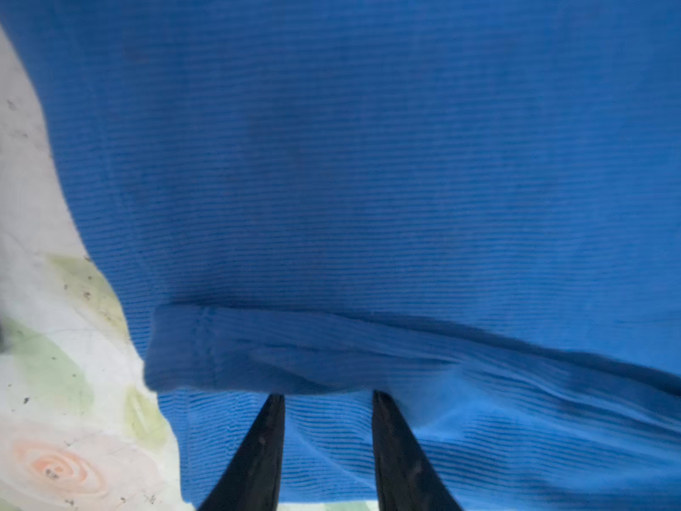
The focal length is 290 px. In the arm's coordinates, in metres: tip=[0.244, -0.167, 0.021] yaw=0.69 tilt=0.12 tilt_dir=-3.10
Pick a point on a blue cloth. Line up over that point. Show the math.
Blue cloth: at (426, 201)
Where the gripper would land: (329, 399)
Offset right in the picture ≈ 0.024 m
Offset up in the picture ≈ 0.066 m
Picture right, in the arm's axes = (cos(yaw), sin(yaw)) = (cos(0.69), sin(0.69)) = (0.771, 0.637)
Picture up, in the arm's axes = (-sin(yaw), cos(yaw)) = (-0.637, 0.771)
Move = offset right * picture right + offset up * picture up = 0.024 * (0.771, 0.637) + 0.066 * (-0.637, 0.771) = (-0.024, 0.066) m
Goal = tip + move = (0.244, -0.167) + (-0.024, 0.066) = (0.220, -0.101) m
Distance to move = sqrt((-0.024)^2 + 0.066^2) = 0.070 m
Already lined up (within 0.02 m)? 0.070 >= 0.02, so no
